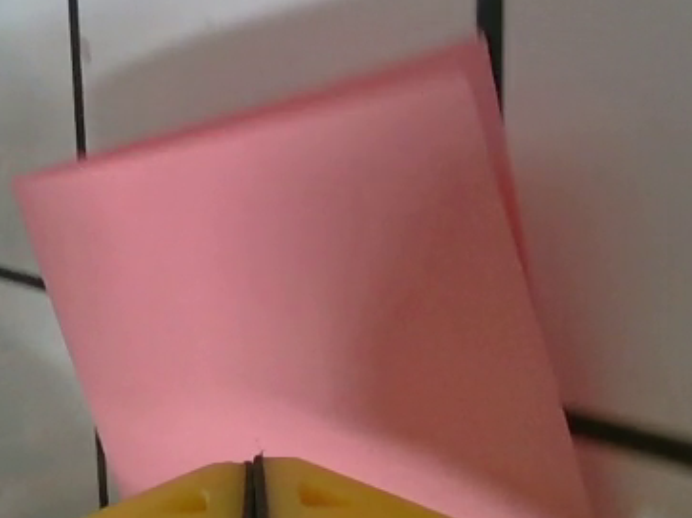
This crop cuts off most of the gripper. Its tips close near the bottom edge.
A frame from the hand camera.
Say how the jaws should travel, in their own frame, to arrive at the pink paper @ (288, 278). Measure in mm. right: 6, then up: 9, then forward: 38
